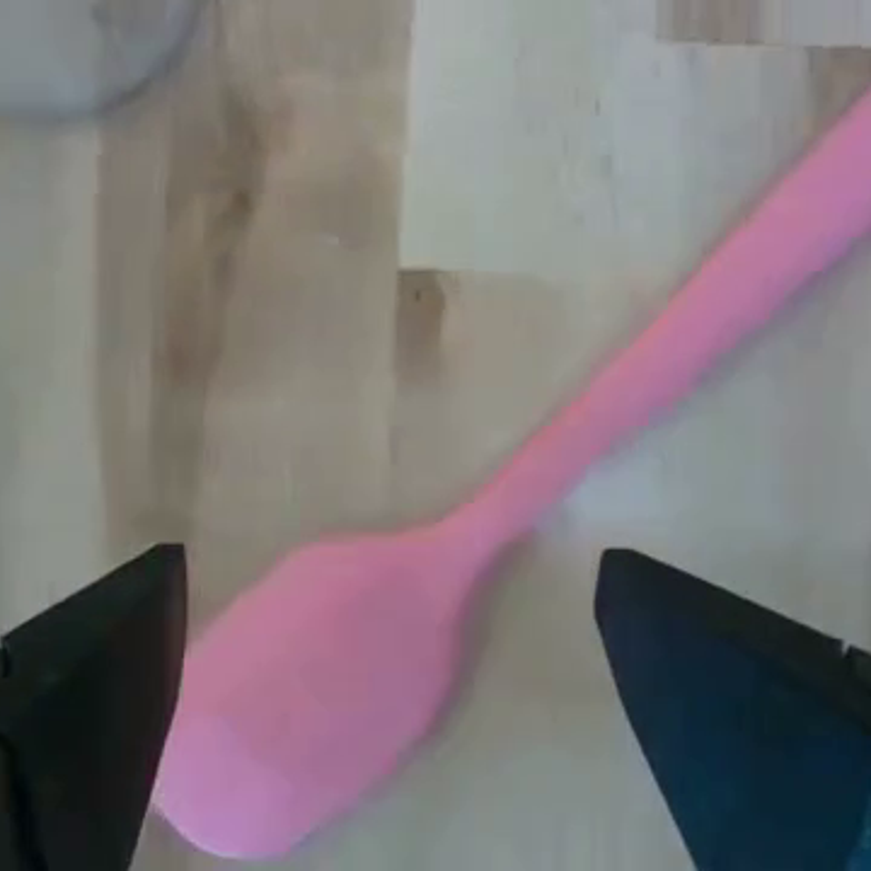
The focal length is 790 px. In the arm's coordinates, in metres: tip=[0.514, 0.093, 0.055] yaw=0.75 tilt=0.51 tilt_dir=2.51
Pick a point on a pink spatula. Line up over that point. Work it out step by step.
Pink spatula: pixel (514, 487)
Going straight down, the gripper lands at: (401, 576)
Gap right in the picture ≈ 0.020 m
Gap up in the picture ≈ 0.016 m
Picture right, in the arm's axes = (cos(yaw), sin(yaw)) = (cos(0.75), sin(0.75)) = (0.732, 0.682)
Picture up, in the arm's axes = (-sin(yaw), cos(yaw)) = (-0.682, 0.732)
Move = gap right · picture right + gap up · picture up = 0.020 · (0.732, 0.682) + 0.016 · (-0.682, 0.732) = (0.004, 0.025) m
Goal = tip + move = (0.514, 0.093) + (0.004, 0.025) = (0.518, 0.118) m
Distance to move = √(0.004² + 0.025²) = 0.025 m
Lined up before moving (within 0.02 m)? 0.025 ≥ 0.02, so no
